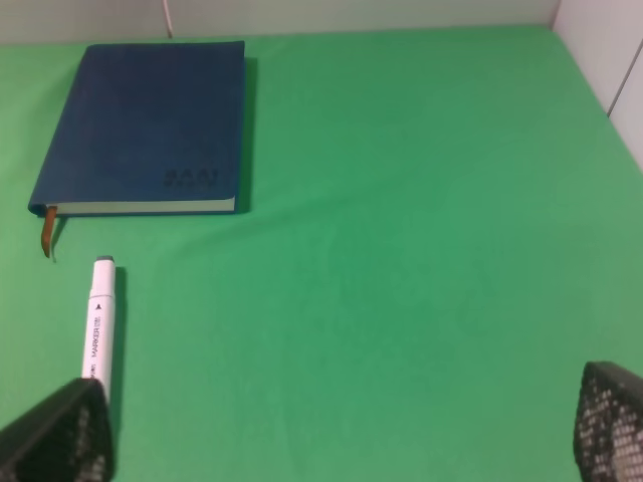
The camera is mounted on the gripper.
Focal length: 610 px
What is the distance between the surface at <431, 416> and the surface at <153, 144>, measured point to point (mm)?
Approximately 311 millimeters.

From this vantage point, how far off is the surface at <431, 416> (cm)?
Maybe 38.0 centimeters.

